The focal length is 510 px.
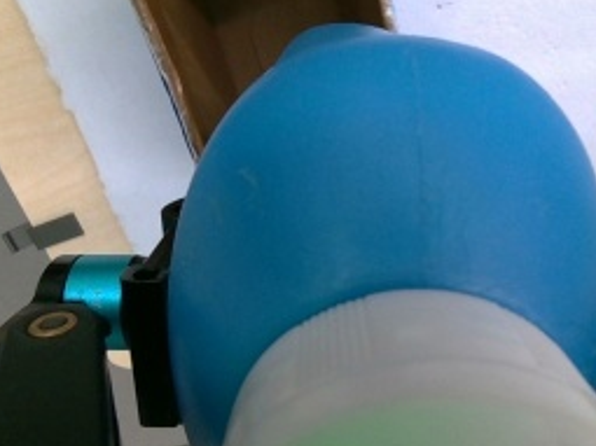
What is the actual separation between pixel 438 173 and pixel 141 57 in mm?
336

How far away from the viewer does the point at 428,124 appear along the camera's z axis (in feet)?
0.258

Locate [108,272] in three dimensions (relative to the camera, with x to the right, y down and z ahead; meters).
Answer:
(-0.038, 0.010, 0.103)

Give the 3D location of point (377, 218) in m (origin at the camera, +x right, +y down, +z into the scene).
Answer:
(0.012, -0.001, 0.076)

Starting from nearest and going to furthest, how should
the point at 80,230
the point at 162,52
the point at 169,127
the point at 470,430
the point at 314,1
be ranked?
the point at 470,430, the point at 162,52, the point at 314,1, the point at 169,127, the point at 80,230

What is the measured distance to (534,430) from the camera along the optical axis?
0.163 feet

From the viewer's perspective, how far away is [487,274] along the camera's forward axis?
75 millimetres

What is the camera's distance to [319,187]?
0.078 metres

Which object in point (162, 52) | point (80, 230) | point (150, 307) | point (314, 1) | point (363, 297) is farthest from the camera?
point (80, 230)

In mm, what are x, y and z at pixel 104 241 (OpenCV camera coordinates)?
(-156, 15, 411)

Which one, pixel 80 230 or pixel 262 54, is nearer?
pixel 262 54

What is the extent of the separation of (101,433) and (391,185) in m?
0.051

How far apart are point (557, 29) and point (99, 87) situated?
0.334 meters

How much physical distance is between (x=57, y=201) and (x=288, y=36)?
0.220 m

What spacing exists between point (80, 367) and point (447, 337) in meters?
0.051

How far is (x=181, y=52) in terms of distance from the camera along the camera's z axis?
0.760 ft

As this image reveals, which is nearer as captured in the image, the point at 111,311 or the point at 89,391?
the point at 89,391

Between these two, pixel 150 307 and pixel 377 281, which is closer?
pixel 377 281

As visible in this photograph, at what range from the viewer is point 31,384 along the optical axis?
0.228 feet

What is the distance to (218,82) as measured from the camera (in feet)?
1.005

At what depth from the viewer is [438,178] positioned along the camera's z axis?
77 mm

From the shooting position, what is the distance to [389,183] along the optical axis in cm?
7.6

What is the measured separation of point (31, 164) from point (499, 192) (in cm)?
39.2
